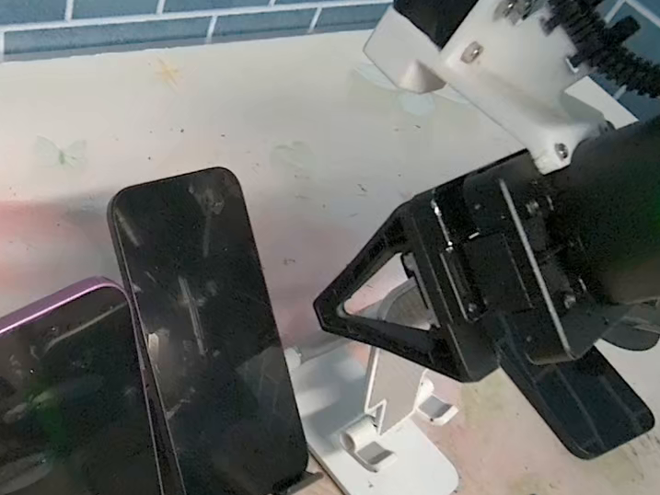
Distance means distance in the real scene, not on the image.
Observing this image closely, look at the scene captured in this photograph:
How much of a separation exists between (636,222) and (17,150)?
1.251 ft

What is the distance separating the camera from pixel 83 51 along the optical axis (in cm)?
56.6

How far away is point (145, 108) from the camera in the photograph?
515 millimetres

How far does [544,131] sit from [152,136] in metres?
0.318

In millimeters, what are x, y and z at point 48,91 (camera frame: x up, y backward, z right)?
(124, -483, -233)

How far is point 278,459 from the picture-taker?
304mm

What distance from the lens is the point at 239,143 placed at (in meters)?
0.531

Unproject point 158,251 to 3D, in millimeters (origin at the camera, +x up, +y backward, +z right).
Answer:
(-2, -277, -79)

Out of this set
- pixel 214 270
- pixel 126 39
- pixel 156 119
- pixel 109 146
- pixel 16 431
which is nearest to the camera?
pixel 16 431

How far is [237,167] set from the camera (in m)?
0.510

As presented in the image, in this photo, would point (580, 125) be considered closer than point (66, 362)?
No

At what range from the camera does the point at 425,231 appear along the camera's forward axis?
241mm

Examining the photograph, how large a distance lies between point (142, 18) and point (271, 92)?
0.469 ft

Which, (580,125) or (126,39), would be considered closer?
(580,125)

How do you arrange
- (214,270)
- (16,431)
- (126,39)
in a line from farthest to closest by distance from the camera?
(126,39)
(214,270)
(16,431)

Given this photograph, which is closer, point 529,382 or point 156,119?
point 529,382

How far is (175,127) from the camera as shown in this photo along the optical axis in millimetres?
515

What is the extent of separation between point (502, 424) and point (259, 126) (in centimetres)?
28.0

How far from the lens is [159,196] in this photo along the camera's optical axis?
0.924 feet

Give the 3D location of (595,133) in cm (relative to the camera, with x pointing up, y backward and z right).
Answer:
(3.5, -26.4, 8.2)

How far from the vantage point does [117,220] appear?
0.267 m

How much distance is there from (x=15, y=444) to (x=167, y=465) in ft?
0.363

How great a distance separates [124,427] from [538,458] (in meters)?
0.316
